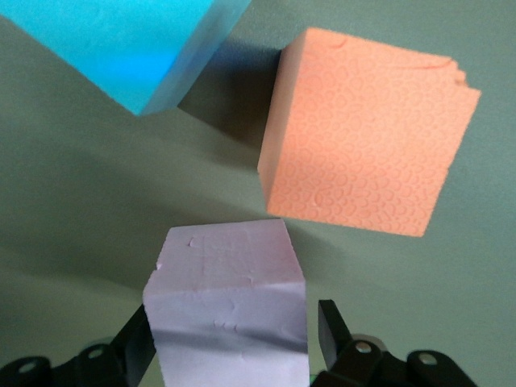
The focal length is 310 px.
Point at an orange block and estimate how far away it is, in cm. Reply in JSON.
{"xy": [369, 117], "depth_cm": 9.7}
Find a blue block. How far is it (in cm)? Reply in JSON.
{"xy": [143, 50], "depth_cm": 9.1}
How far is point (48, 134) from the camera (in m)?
0.151
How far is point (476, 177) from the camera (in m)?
0.168
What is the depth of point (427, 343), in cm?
20.6
